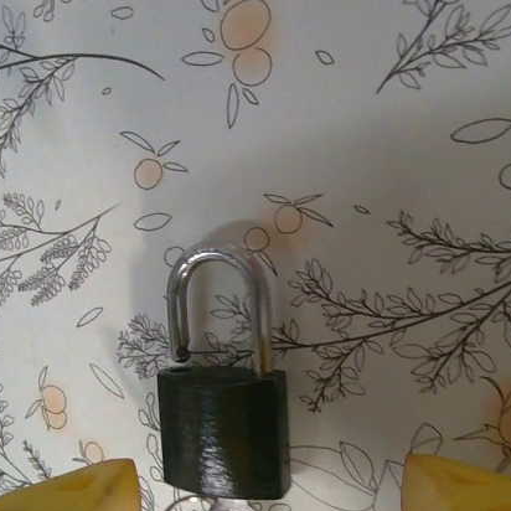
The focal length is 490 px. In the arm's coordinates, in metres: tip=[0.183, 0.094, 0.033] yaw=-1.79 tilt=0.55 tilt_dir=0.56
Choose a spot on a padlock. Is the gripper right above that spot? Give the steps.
Padlock: pixel (225, 414)
Where the gripper would land: (309, 441)
Error right in the picture ≈ -0.014 m
Error up in the picture ≈ 0.009 m
Picture right, in the arm's axes = (cos(yaw), sin(yaw)) = (cos(-1.79), sin(-1.79)) = (-0.217, -0.976)
Picture up, in the arm's axes = (-sin(yaw), cos(yaw)) = (0.976, -0.217)
Move = error right * picture right + error up * picture up = -0.014 * (-0.217, -0.976) + 0.009 * (0.976, -0.217) = (0.012, 0.012) m
Target = tip + move = (0.183, 0.094) + (0.012, 0.012) = (0.195, 0.106) m
Distance to move = sqrt(0.012^2 + 0.012^2) = 0.017 m
Lined up (within 0.02 m)? 0.017 < 0.02, so yes
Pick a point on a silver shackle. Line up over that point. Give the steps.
Silver shackle: pixel (241, 259)
Where the gripper would land: (309, 441)
Error right in the picture ≈ -0.014 m
Error up in the picture ≈ 0.043 m
Picture right, in the arm's axes = (cos(yaw), sin(yaw)) = (cos(-1.79), sin(-1.79)) = (-0.217, -0.976)
Picture up, in the arm's axes = (-sin(yaw), cos(yaw)) = (0.976, -0.217)
Move = error right * picture right + error up * picture up = -0.014 * (-0.217, -0.976) + 0.043 * (0.976, -0.217) = (0.045, 0.004) m
Target = tip + move = (0.183, 0.094) + (0.045, 0.004) = (0.228, 0.098) m
Distance to move = sqrt(0.045^2 + 0.004^2) = 0.045 m
Lined up before moving (within 0.02 m)? 0.045 >= 0.02, so no
